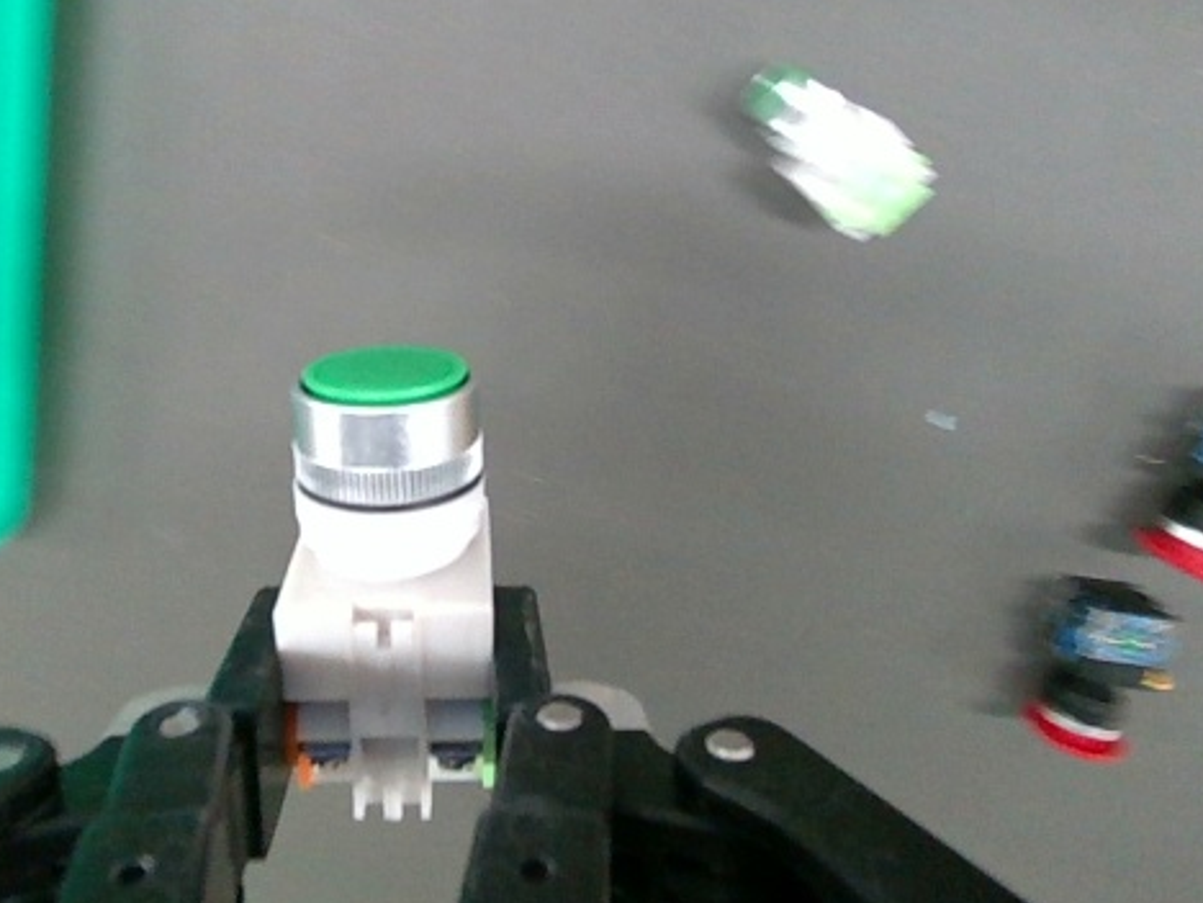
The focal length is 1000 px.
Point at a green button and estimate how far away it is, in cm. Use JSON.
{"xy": [363, 376], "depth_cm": 14.4}
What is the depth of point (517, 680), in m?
0.13
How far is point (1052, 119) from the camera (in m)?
0.38
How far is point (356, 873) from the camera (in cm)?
52.2
